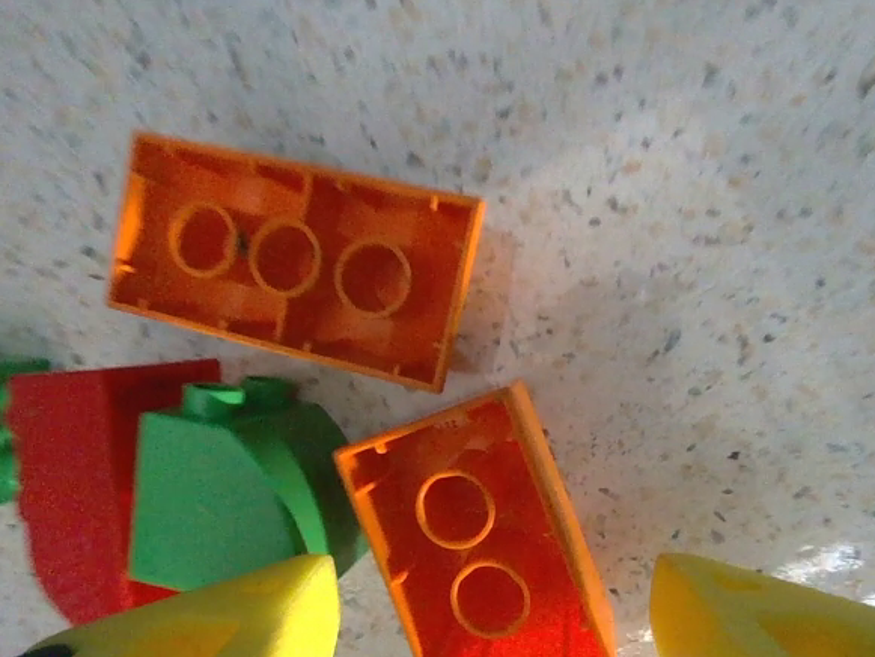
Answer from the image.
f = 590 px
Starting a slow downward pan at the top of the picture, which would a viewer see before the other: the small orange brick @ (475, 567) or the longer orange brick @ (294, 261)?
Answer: The longer orange brick.
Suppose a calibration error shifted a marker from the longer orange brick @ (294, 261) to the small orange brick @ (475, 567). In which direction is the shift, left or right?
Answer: Right.
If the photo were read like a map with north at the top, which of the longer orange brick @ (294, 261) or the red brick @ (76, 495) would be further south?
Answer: The red brick.
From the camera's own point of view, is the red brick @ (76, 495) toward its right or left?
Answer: Left.
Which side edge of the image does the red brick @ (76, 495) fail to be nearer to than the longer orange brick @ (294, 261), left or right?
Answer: Right.
